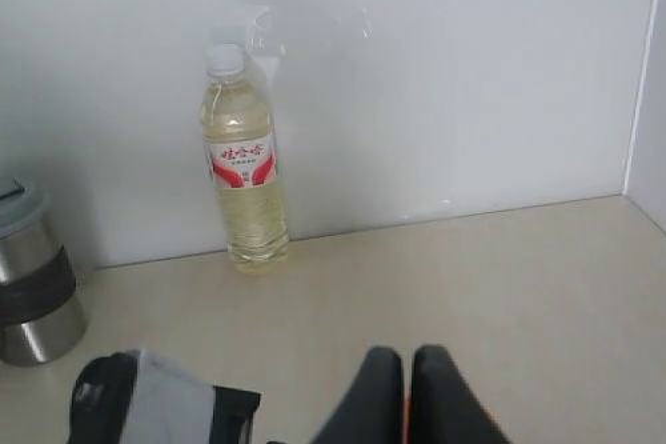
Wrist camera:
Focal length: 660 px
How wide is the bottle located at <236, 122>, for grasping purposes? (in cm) Probably around 5.6 cm.
